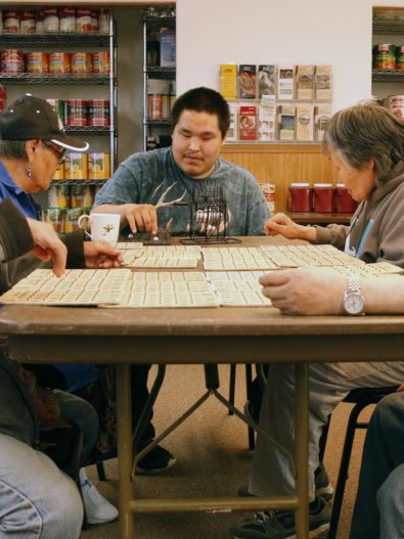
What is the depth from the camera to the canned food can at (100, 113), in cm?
627.7
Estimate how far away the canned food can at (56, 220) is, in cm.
608.2
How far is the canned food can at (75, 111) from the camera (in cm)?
625.4
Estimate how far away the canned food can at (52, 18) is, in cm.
614.8
